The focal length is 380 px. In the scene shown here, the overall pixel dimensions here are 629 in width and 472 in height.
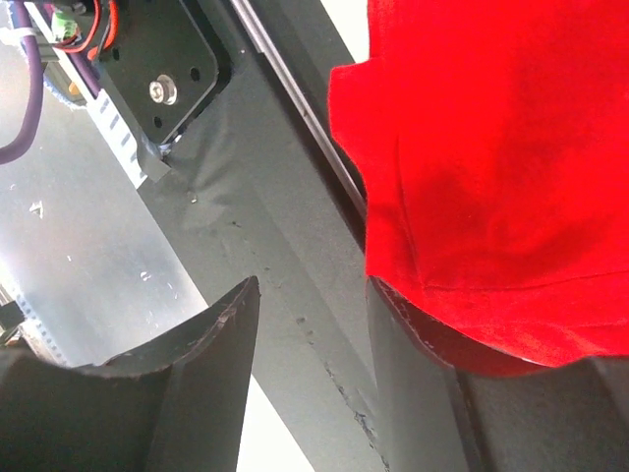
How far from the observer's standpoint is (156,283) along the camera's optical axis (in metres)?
0.28

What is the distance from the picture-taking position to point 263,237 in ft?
0.65

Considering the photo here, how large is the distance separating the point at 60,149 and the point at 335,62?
23.0 centimetres

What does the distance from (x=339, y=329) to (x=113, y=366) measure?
0.463 feet

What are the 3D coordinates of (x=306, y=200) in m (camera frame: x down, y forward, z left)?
(-0.018, 0.177, 0.005)

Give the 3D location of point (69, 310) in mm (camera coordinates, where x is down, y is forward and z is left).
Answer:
(71, 387, 251)

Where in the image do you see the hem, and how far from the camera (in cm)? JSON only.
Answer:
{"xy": [511, 307], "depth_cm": 13.6}

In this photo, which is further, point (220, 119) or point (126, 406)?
point (220, 119)

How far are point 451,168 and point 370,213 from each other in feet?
0.11

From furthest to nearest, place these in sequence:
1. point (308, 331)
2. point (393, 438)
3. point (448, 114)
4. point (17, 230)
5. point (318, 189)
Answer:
point (17, 230) → point (308, 331) → point (318, 189) → point (448, 114) → point (393, 438)

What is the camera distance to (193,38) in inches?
6.50

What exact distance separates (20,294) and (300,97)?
46.8 centimetres

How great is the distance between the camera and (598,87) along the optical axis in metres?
0.11

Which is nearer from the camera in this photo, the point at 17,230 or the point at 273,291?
the point at 273,291

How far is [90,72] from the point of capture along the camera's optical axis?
0.741 feet

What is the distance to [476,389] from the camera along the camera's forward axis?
4.9 centimetres

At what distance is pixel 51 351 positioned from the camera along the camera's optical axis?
47.8cm

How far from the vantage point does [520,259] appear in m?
0.14
